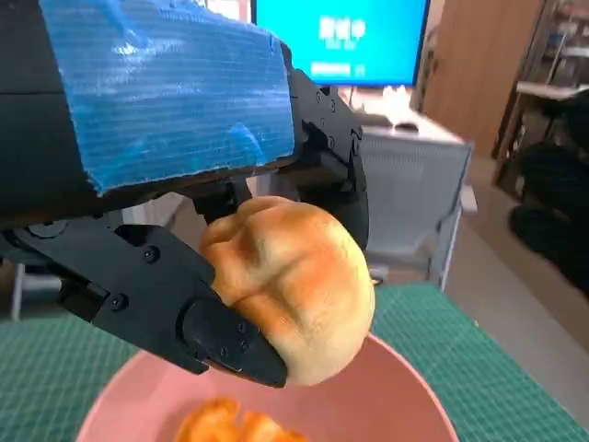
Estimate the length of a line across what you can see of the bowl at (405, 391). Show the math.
Actual size ≈ 18.9 cm
Edges: (104, 388), (430, 388)
Size in pixels = 430 - 104 = 326 px
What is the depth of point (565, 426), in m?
0.32
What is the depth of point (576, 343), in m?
1.43
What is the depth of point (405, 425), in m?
0.23
